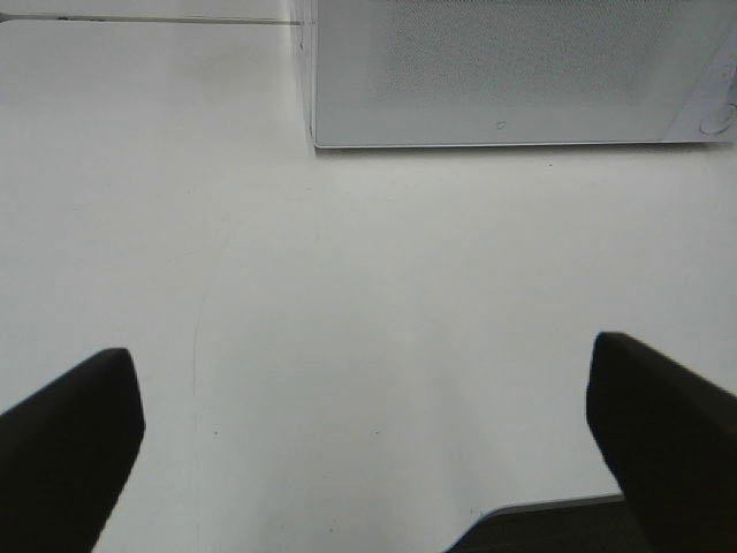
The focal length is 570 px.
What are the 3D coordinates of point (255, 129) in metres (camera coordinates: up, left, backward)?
(0.123, 0.113, -0.577)

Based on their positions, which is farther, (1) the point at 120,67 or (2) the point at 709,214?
(1) the point at 120,67

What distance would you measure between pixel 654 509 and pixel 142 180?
497mm

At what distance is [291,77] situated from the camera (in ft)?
2.117

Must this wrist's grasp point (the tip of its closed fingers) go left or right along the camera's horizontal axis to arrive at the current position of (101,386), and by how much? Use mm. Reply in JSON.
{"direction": "left", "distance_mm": 48}

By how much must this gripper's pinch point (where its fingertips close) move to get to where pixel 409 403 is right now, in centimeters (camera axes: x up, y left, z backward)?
(-7.3, -3.0, -27.0)

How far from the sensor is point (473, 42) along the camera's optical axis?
479 millimetres

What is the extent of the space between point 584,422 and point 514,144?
0.287m

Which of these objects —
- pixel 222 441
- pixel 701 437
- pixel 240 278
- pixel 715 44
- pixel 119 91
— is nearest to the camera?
pixel 701 437

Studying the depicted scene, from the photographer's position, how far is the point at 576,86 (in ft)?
1.730

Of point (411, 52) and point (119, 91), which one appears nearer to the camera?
point (411, 52)

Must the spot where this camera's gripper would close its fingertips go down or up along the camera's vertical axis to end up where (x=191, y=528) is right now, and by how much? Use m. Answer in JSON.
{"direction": "down", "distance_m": 0.127}

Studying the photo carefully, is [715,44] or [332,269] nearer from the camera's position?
[332,269]

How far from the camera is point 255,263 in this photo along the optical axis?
46.1cm

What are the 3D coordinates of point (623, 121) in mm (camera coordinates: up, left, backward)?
(128, -254, -565)

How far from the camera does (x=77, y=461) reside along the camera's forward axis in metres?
0.097

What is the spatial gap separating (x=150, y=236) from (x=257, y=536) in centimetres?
25.4

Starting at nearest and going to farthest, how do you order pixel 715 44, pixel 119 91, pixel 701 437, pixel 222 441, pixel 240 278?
1. pixel 701 437
2. pixel 222 441
3. pixel 240 278
4. pixel 715 44
5. pixel 119 91

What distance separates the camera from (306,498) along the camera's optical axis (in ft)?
1.131

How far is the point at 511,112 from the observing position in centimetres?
54.1

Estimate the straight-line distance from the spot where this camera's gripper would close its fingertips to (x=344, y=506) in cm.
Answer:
25.4

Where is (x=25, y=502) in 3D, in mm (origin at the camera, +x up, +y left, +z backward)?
(-36, 49, -83)

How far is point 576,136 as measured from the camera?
1.880 feet

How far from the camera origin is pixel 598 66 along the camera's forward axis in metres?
0.512

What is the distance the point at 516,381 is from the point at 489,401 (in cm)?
2.7

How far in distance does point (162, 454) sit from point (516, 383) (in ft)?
0.793

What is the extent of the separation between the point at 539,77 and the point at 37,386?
1.530 feet
